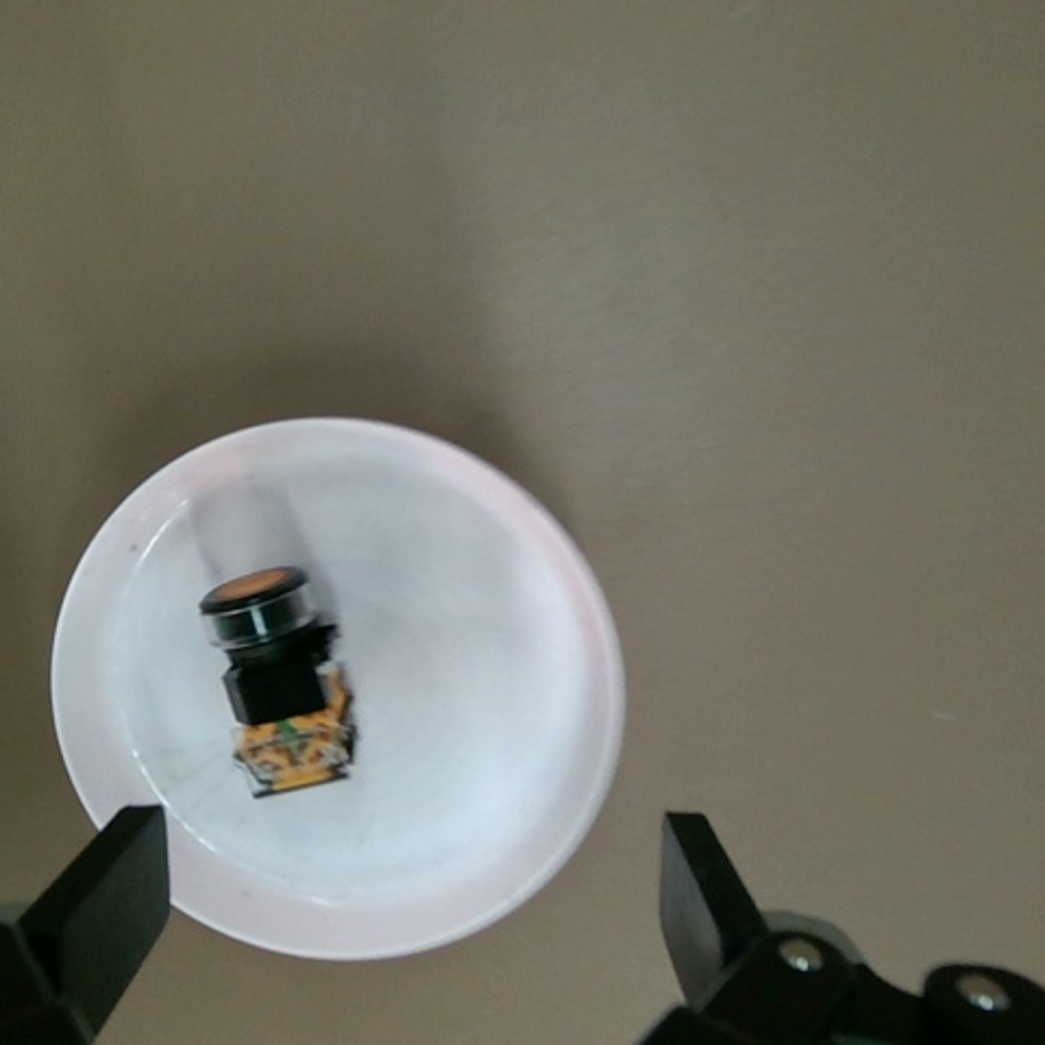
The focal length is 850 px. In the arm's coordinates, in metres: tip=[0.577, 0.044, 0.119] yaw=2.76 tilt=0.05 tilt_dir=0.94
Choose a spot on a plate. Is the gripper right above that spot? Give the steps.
Plate: pixel (451, 630)
Going straight down, the gripper lands at: (446, 643)
Error right in the image ~ 0.001 m
Error up in the image ~ 0.005 m
Image right, in the arm's axes = (cos(yaw), sin(yaw)) = (cos(2.76), sin(2.76)) = (-0.928, 0.372)
Image up, in the arm's axes = (-sin(yaw), cos(yaw)) = (-0.372, -0.928)
Move = error right * image right + error up * image up = 0.001 * (-0.928, 0.372) + 0.005 * (-0.372, -0.928) = (-0.003, -0.004) m
Target = tip + move = (0.577, 0.044) + (-0.003, -0.004) = (0.574, 0.040) m
Length of the move = sqrt((-0.003)**2 + (-0.004)**2) = 0.005 m
Lined up (within 0.02 m)? 0.005 < 0.02, so yes
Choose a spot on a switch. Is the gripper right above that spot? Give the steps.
Switch: pixel (273, 675)
Going straight down, the gripper lands at: (446, 643)
Error right in the image ~ -0.052 m
Error up in the image ~ 0.000 m
Image right, in the arm's axes = (cos(yaw), sin(yaw)) = (cos(2.76), sin(2.76)) = (-0.928, 0.372)
Image up, in the arm's axes = (-sin(yaw), cos(yaw)) = (-0.372, -0.928)
Move = error right * image right + error up * image up = -0.052 * (-0.928, 0.372) + 0.000 * (-0.372, -0.928) = (0.048, -0.019) m
Target = tip + move = (0.577, 0.044) + (0.048, -0.019) = (0.625, 0.025) m
Length of the move = sqrt(0.048**2 + (-0.019)**2) = 0.052 m
Lined up (within 0.02 m)? 0.052 >= 0.02, so no
